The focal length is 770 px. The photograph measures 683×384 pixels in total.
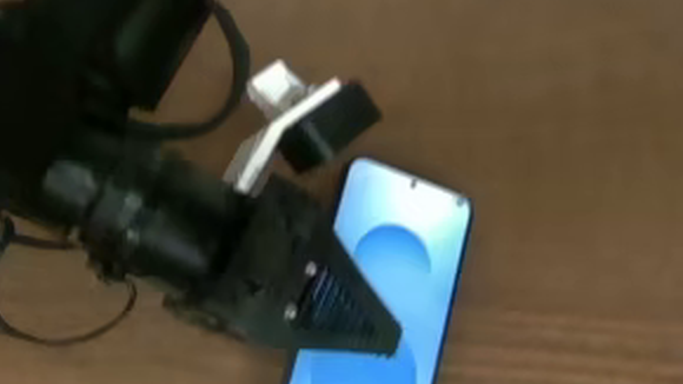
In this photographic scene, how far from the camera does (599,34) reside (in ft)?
1.518

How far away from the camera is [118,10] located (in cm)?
28.6

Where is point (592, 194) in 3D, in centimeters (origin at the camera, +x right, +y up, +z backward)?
(13.8, -0.1, -42.2)

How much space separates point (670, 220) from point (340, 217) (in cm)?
17.7

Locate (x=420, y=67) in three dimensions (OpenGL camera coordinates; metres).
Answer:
(0.050, 0.080, -0.484)

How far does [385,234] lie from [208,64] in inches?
7.49

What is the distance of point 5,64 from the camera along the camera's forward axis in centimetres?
24.1

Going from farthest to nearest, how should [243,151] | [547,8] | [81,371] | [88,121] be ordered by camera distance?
[547,8] → [81,371] → [243,151] → [88,121]

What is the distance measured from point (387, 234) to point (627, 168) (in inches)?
5.44

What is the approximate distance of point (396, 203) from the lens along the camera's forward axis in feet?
1.413

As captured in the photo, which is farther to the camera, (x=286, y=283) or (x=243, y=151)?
(x=243, y=151)

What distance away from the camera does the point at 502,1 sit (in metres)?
0.490

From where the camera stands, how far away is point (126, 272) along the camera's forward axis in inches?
12.50

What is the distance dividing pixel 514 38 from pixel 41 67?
1.011ft

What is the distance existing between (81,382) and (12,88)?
249mm

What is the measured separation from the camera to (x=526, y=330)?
0.401 metres

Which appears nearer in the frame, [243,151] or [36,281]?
[243,151]

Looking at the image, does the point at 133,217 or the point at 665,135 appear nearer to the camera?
the point at 133,217

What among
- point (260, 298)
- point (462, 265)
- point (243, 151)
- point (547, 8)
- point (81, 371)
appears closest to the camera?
point (260, 298)

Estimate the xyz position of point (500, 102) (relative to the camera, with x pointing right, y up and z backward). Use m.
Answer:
(0.096, 0.055, -0.459)

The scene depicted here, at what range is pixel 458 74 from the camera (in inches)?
18.71

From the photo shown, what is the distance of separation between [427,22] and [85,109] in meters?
0.273

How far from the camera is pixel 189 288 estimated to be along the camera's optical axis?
0.317m
